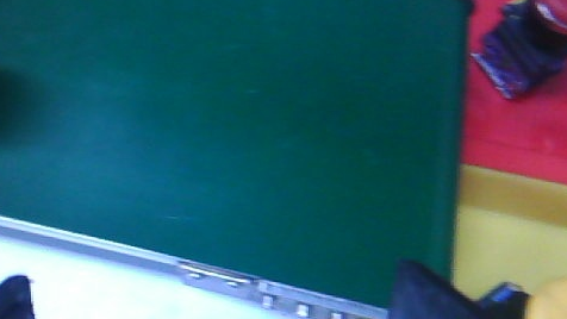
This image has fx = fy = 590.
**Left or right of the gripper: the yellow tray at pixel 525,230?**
Right

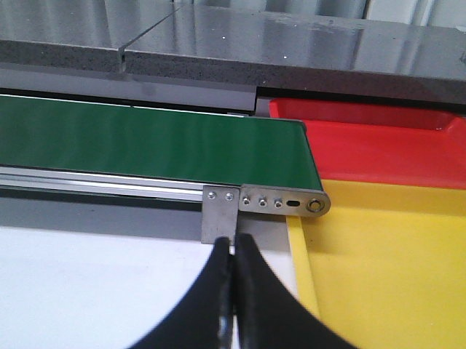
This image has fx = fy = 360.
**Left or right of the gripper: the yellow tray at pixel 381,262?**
Right

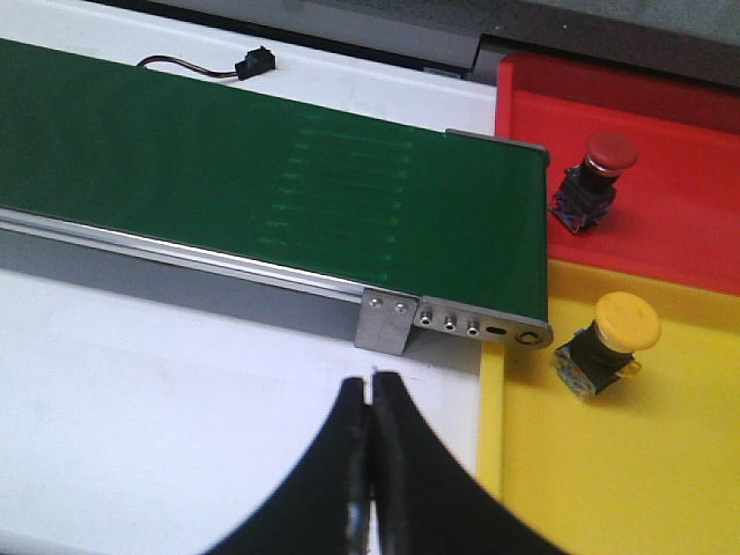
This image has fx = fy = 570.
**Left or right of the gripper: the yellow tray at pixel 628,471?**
Right

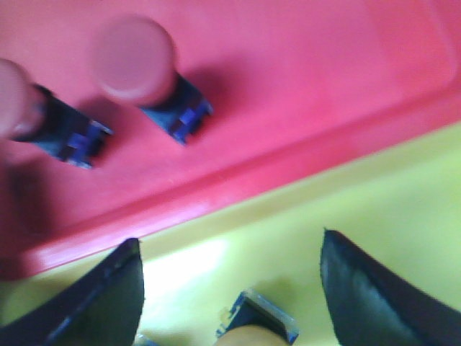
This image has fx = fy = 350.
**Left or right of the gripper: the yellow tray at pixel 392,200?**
Right

